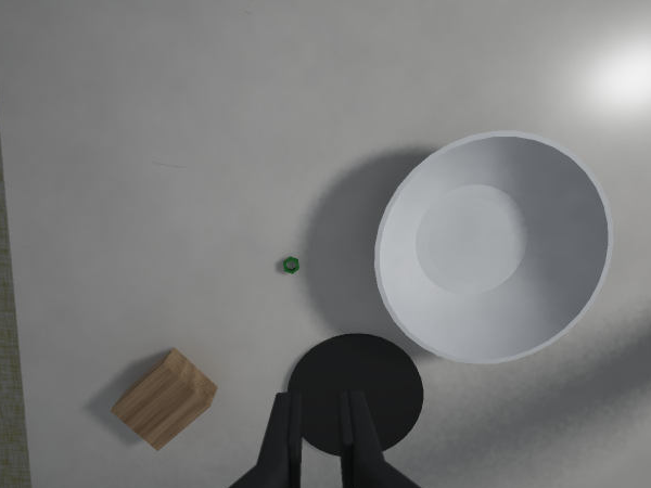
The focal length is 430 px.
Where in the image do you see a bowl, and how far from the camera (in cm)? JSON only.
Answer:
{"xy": [494, 247], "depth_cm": 28.2}

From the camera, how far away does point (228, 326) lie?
0.294m

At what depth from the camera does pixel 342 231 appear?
0.281 m

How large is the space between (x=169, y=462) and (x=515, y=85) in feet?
1.151

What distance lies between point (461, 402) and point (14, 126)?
1.135 ft

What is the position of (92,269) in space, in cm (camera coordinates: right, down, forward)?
(-15.3, 1.7, 28.2)

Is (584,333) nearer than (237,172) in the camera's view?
No

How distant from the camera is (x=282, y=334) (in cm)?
29.6

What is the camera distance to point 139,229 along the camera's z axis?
0.277 m

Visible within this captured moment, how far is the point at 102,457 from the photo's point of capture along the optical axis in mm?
314

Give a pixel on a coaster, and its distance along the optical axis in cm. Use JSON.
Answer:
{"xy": [357, 370], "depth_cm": 29.9}

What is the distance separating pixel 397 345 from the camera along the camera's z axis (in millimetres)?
300

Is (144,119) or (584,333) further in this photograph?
(584,333)

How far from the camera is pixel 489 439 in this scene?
1.048 feet

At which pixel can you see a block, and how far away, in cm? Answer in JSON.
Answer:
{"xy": [165, 399], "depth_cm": 27.9}

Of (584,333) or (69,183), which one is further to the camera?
(584,333)

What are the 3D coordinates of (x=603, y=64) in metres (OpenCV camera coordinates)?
(0.168, -0.109, 0.262)

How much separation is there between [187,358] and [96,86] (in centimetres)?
18.2

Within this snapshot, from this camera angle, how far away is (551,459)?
1.066ft

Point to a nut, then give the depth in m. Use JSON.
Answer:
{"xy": [288, 269], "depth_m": 0.281}

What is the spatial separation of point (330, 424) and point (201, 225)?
6.61 inches
